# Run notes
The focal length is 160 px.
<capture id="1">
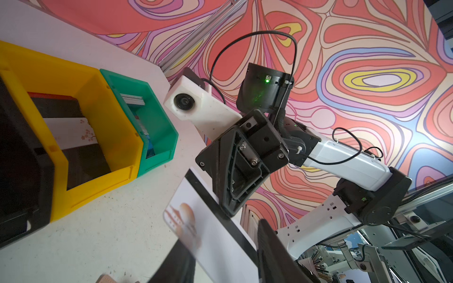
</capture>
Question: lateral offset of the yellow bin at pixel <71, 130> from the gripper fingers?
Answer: Left 24.1 cm

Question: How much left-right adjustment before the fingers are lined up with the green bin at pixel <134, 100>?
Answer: Left 20.7 cm

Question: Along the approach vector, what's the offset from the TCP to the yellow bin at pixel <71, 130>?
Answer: Around 16.2 cm

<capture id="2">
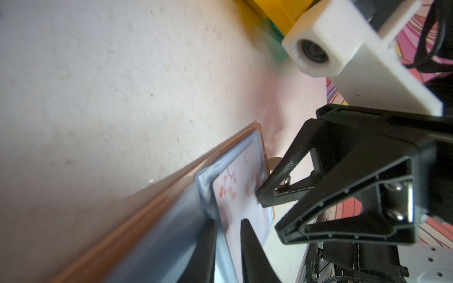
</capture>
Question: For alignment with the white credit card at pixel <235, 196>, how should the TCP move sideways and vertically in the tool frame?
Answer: Right 0.6 cm / up 0.0 cm

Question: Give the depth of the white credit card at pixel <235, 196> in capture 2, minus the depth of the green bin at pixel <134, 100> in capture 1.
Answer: -23.4 cm

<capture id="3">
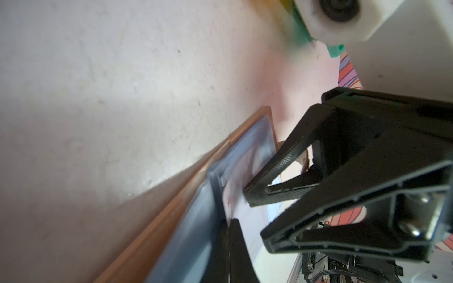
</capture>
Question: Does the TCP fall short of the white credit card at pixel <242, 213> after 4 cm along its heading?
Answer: Nope

